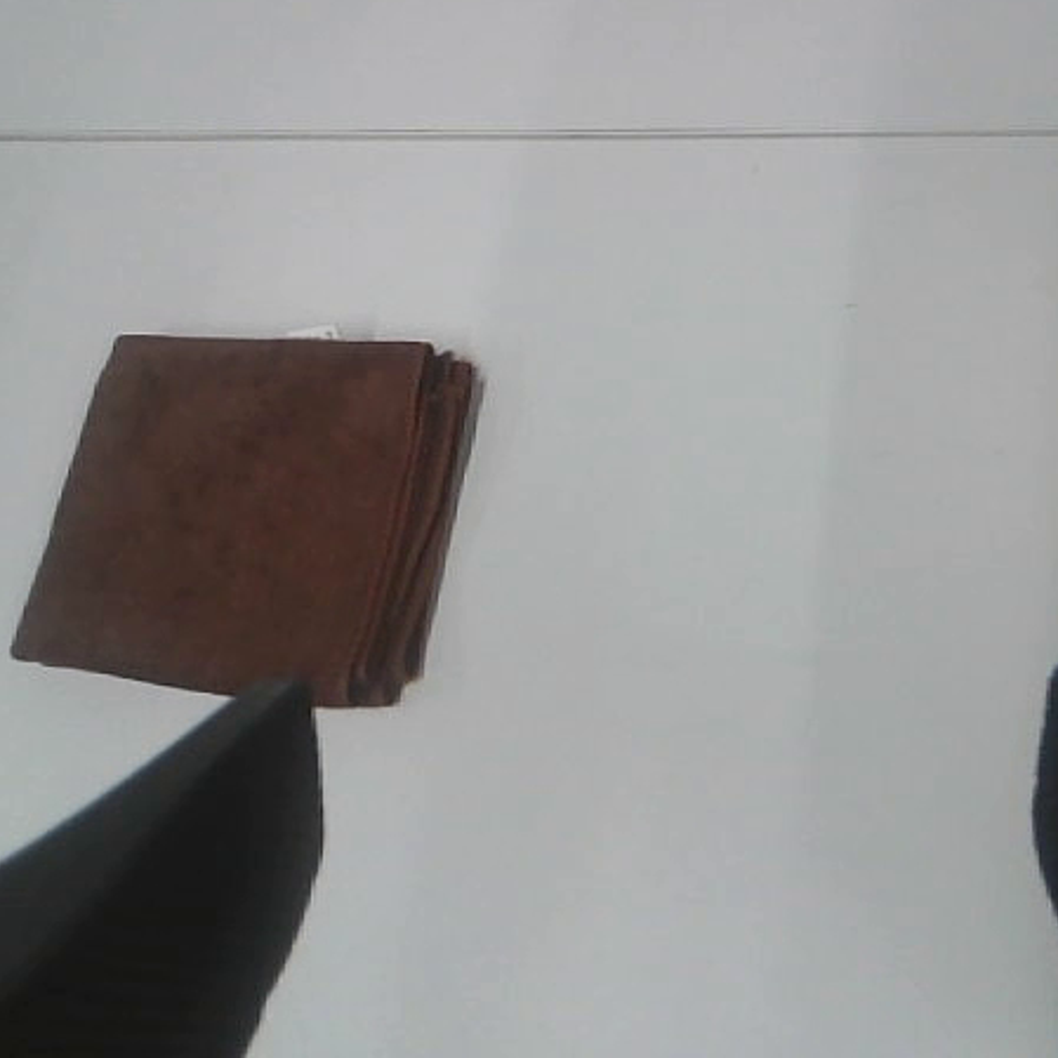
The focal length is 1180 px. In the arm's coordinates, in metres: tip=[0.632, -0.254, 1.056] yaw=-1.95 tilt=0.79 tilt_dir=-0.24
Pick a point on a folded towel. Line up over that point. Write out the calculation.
Folded towel: pixel (248, 517)
Going straight down, the gripper lands at: (779, 912)
Gap right in the image ≈ -0.211 m
Gap up in the image ≈ 0.153 m
Image right, in the arm's axes = (cos(yaw), sin(yaw)) = (cos(-1.95), sin(-1.95)) = (-0.370, -0.929)
Image up, in the arm's axes = (-sin(yaw), cos(yaw)) = (0.929, -0.370)
Move = gap right × image right + gap up × image up = -0.211 × (-0.370, -0.929) + 0.153 × (0.929, -0.370) = (0.220, 0.139) m
New position = tip + move = (0.632, -0.254) + (0.220, 0.139) = (0.852, -0.115) m
Length of the move = √(0.220² + 0.139²) = 0.260 m
Lined up already (within 0.02 m)? 0.260 ≥ 0.02, so no
